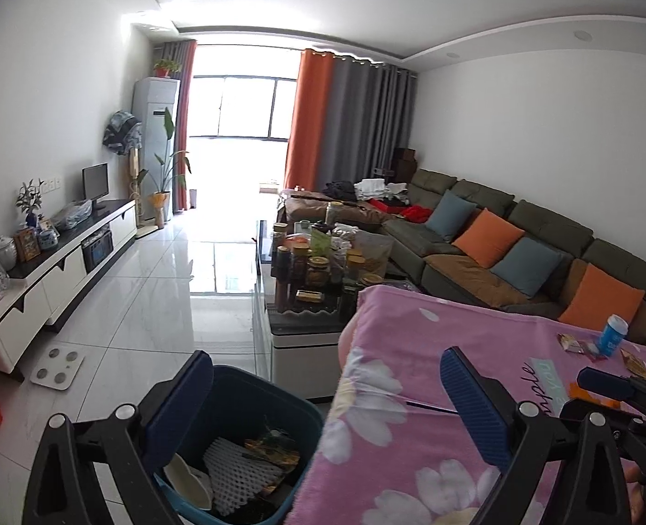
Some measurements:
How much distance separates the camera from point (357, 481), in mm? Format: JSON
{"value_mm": 179}
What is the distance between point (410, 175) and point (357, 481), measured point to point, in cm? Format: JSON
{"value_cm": 372.4}
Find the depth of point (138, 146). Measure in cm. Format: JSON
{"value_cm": 230.2}
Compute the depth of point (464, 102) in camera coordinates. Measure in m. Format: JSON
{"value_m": 2.490}
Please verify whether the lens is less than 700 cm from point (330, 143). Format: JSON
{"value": true}
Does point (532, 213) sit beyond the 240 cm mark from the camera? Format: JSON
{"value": false}
